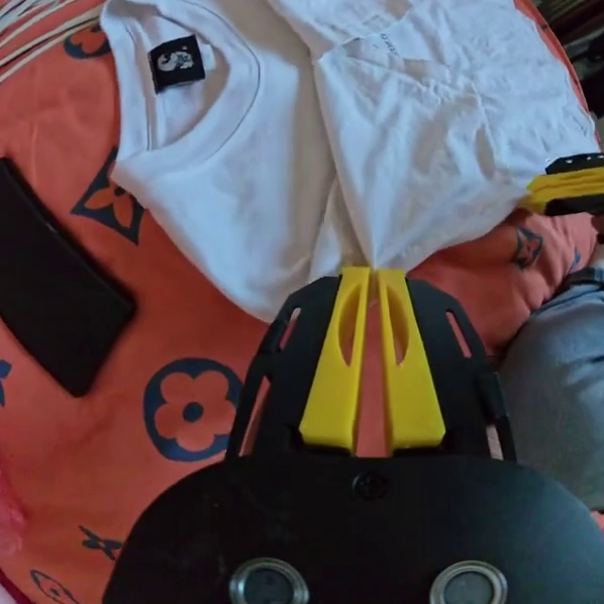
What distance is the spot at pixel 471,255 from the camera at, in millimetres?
218
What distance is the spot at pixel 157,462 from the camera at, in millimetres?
159
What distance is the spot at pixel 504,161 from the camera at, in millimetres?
222
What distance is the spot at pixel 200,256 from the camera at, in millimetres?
153
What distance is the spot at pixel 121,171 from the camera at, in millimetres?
134
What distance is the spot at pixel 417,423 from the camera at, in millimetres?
63
